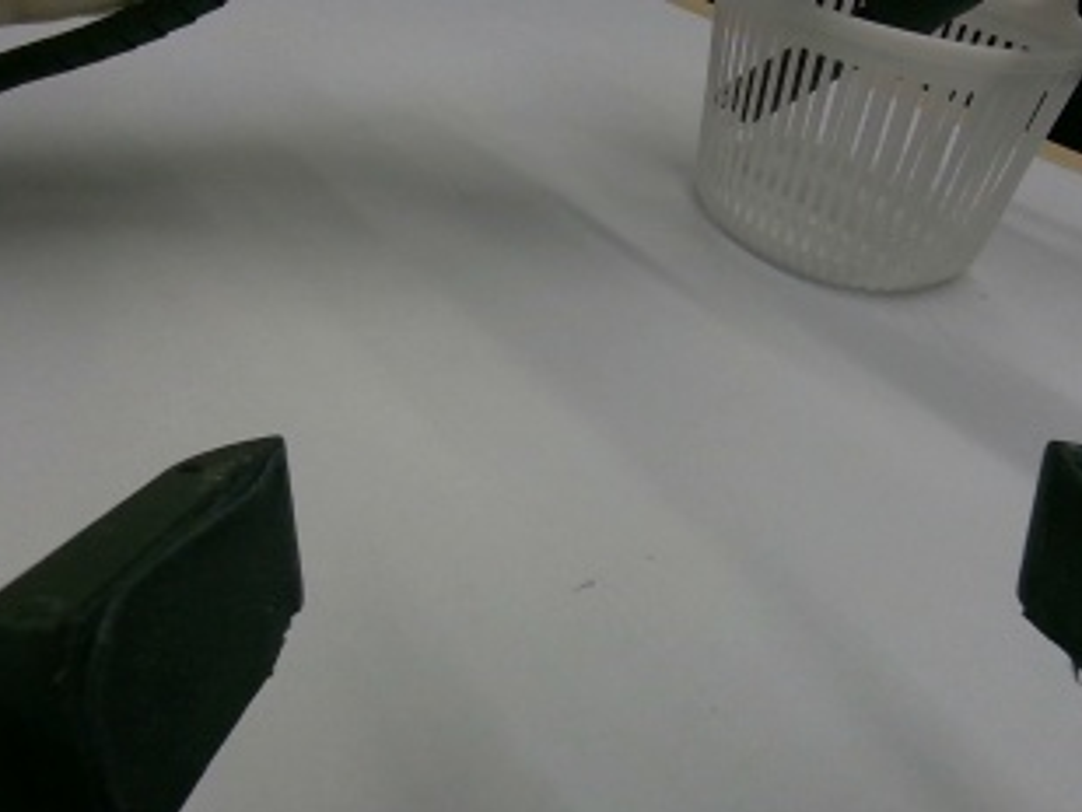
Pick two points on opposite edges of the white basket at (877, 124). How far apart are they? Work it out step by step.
True size ≈ 12.2 cm
Edge pixels: (702, 145), (1038, 145)
Apparent size = 1038 - 702 = 336 px
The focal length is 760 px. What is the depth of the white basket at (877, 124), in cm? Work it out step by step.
Distance = focal length * true size / apparent size = 760 * 12.2 / 336 = 27.6 cm
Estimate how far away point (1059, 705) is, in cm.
17.4
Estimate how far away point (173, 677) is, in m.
0.07
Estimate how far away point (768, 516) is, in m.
0.21
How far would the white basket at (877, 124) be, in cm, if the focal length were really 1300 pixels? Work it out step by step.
Distance = focal length * true size / apparent size = 1300 * 12.2 / 336 = 47.2 cm
